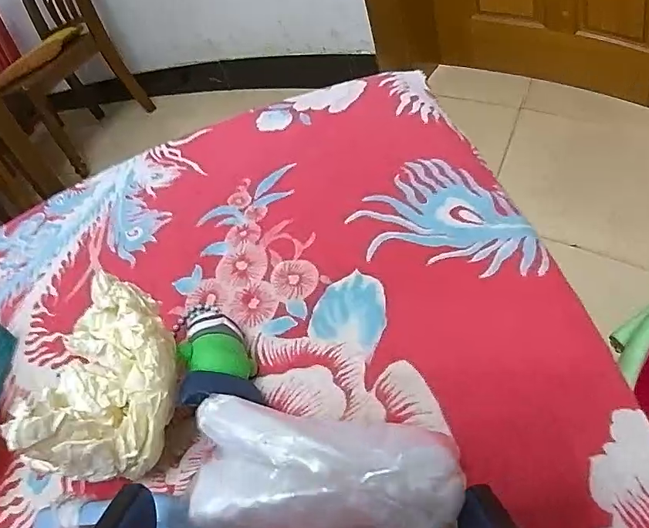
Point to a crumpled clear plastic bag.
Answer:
(320,470)

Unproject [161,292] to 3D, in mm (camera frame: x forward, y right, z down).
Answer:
(202, -72, 11)

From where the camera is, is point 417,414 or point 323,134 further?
point 323,134

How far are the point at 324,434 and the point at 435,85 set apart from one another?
4.581 ft

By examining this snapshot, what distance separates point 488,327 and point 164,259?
0.147 meters

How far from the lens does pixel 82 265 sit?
0.233 meters

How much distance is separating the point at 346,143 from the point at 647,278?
2.634 feet

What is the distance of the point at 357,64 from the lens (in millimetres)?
1341

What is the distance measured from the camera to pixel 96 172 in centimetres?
151.3

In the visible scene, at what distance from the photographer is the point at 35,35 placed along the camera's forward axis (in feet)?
5.208

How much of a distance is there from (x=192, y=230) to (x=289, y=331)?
0.285 feet

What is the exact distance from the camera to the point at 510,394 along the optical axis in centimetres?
13.6

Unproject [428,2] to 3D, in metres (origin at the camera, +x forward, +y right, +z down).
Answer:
(1.249, 0.307, -0.799)

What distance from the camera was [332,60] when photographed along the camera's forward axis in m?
1.369

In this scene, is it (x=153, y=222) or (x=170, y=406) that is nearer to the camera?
(x=170, y=406)

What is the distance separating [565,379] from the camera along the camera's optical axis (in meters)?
0.135

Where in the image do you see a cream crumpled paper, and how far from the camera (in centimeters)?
[101, 382], 12.7 centimeters

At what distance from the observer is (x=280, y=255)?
199mm

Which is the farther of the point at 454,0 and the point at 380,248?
the point at 454,0
